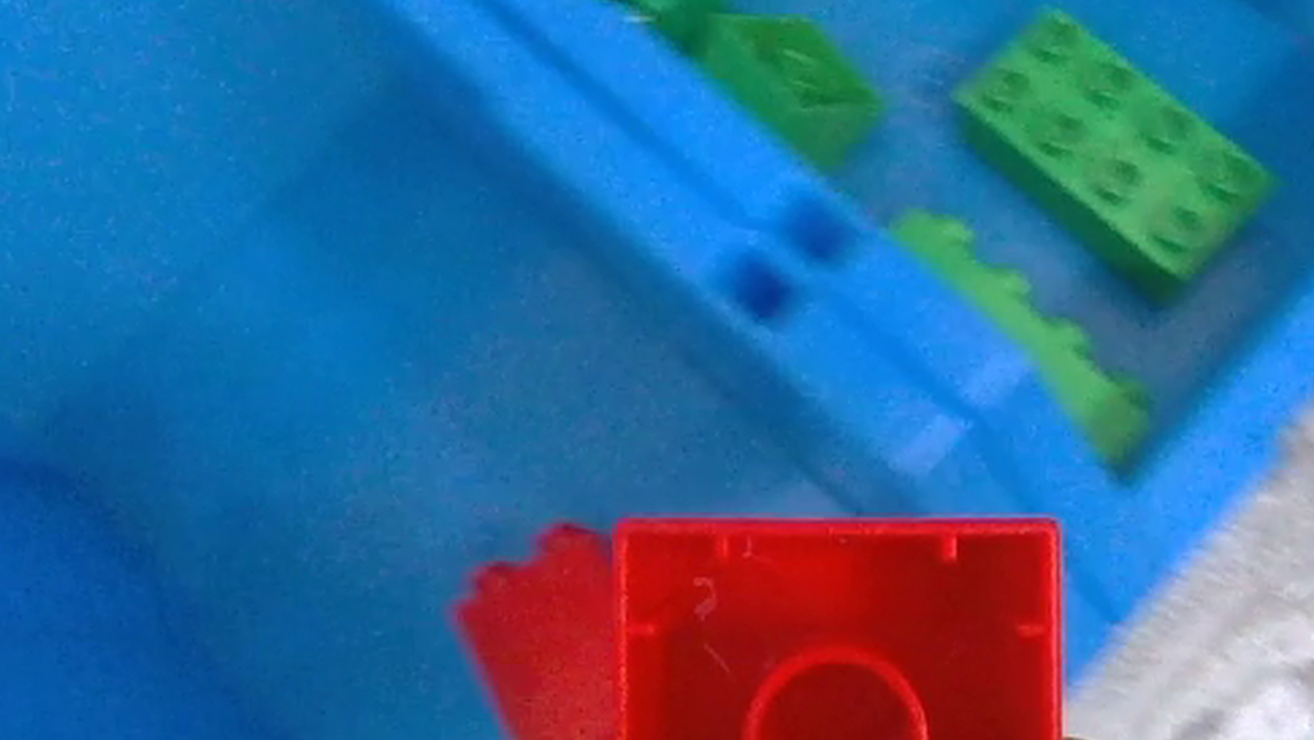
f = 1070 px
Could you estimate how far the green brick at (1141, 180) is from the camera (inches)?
about 8.9in

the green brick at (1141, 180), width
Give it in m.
about 0.035m

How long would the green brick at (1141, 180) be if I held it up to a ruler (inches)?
about 2.5in

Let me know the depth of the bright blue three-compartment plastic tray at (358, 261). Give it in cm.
about 26.5cm

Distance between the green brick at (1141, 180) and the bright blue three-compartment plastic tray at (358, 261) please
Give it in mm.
about 188mm

